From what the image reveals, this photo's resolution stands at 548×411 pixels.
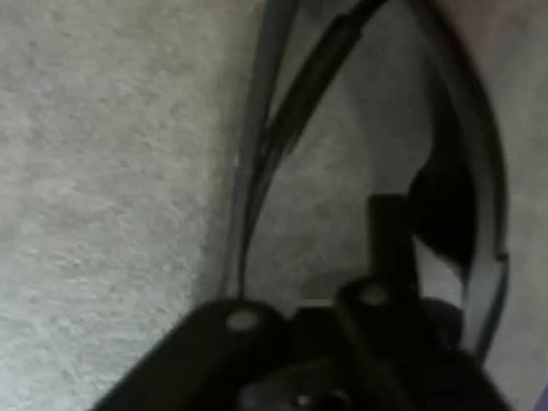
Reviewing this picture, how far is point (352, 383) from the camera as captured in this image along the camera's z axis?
120 mm

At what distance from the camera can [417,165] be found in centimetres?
17.9

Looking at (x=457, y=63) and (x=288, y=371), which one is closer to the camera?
(x=288, y=371)

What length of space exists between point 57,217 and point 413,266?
0.208 feet

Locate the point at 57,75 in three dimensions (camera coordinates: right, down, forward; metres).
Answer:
(-0.034, -0.021, 0.143)

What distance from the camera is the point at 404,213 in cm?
15.4

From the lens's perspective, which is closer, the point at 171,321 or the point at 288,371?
the point at 288,371

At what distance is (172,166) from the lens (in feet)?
0.524

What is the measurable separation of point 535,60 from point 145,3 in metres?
0.081

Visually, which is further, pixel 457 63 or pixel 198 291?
pixel 198 291

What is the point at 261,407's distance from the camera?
0.382ft

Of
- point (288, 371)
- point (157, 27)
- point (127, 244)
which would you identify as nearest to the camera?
point (288, 371)

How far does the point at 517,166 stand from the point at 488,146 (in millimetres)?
31

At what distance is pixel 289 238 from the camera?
179mm

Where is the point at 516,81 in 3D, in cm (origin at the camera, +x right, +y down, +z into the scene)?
(4.9, -2.5, 17.6)

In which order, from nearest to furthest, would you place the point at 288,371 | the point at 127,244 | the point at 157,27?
the point at 288,371 → the point at 157,27 → the point at 127,244

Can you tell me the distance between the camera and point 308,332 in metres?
0.126

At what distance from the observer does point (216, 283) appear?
0.585ft

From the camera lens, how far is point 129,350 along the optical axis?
0.180 m

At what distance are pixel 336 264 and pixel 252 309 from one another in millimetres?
68

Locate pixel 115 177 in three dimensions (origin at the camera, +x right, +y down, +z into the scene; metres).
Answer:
(-0.028, -0.005, 0.157)

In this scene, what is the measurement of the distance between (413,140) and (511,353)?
3.15 inches

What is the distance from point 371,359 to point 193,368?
2.2cm
